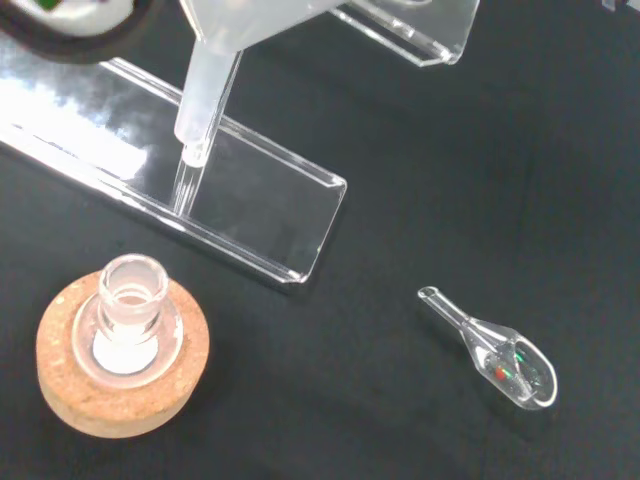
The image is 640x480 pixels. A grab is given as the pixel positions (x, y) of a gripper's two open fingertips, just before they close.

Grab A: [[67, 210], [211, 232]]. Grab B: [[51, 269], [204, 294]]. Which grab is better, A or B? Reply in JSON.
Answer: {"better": "B", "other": "misses"}

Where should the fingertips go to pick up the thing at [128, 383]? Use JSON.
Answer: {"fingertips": [[39, 289], [210, 314]]}

